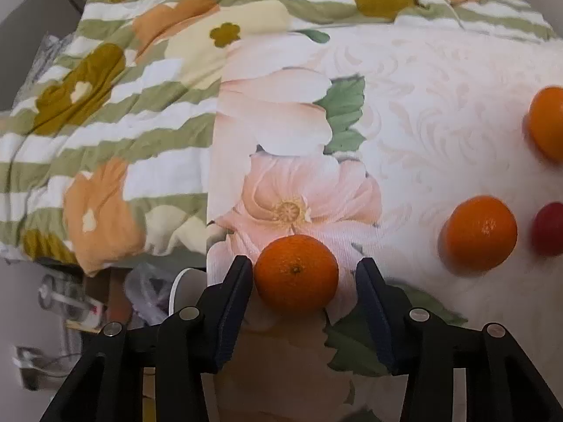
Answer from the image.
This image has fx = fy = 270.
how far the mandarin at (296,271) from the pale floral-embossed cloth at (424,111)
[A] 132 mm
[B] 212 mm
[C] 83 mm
[A]
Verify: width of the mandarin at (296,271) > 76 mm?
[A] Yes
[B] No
[B]
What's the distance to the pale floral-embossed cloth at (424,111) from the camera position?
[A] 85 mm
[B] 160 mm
[B]
